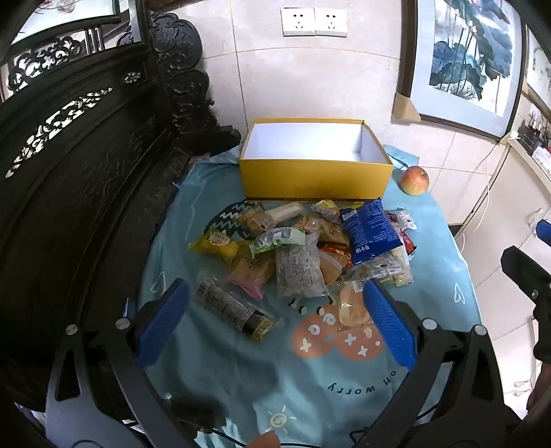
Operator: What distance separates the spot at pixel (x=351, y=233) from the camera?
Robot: The camera sees the spot at pixel (x=351, y=233) at a depth of 36.4cm.
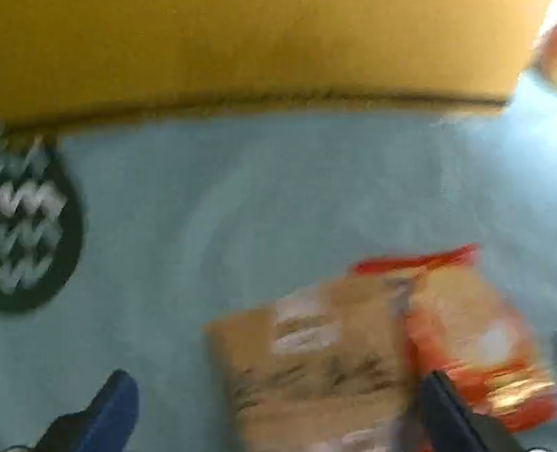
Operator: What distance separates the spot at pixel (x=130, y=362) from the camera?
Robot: The camera sees the spot at pixel (x=130, y=362) at a depth of 14.3cm.
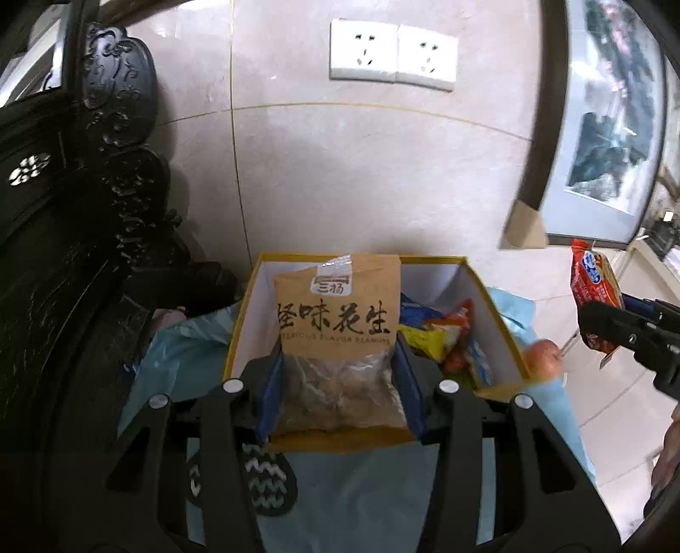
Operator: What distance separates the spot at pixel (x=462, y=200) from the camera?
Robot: The camera sees the spot at pixel (x=462, y=200) at a depth of 39.0cm.
